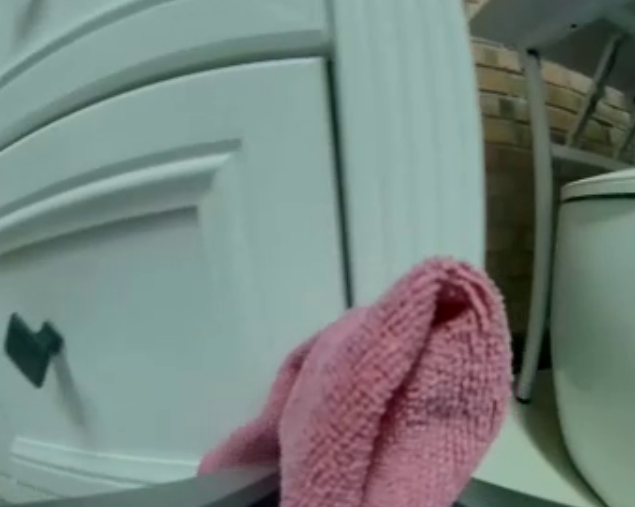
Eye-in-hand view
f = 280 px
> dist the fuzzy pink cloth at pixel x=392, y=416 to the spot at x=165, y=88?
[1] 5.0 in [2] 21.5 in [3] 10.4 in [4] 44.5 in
1
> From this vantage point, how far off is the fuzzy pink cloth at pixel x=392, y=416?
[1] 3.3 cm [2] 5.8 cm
2
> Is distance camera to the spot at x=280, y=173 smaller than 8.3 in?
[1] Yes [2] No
1
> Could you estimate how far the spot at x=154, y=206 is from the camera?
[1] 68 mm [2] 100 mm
2
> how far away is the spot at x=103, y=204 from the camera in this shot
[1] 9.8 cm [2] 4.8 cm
1
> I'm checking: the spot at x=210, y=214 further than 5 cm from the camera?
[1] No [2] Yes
2
